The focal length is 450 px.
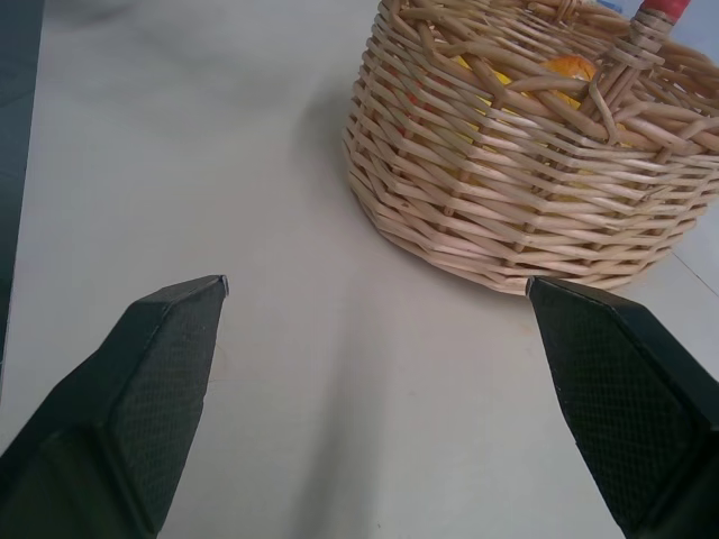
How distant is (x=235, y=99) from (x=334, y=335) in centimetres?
19.3

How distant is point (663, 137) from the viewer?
0.158 meters

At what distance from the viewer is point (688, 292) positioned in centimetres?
27.7

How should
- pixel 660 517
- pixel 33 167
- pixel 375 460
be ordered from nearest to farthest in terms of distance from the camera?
pixel 660 517 < pixel 375 460 < pixel 33 167

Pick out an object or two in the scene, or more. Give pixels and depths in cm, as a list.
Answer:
- basket wall [540,168]: 17.3 cm

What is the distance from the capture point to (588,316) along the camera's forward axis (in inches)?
3.12

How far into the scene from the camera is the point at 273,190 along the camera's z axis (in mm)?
238

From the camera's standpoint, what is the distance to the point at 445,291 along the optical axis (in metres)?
0.214

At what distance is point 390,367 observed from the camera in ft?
0.590

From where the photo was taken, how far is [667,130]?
0.159 metres

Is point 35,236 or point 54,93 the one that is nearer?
point 35,236

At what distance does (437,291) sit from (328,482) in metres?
0.103

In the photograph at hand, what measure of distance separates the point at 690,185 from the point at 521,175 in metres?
0.073

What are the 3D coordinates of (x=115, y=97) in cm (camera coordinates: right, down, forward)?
(-14.1, -10.2, 26.0)

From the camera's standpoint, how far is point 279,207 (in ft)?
0.753

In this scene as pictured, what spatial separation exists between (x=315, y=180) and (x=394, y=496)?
0.171 metres

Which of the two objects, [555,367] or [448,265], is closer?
[555,367]

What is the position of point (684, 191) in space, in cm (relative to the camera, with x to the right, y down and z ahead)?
(14.0, -3.3, 18.5)
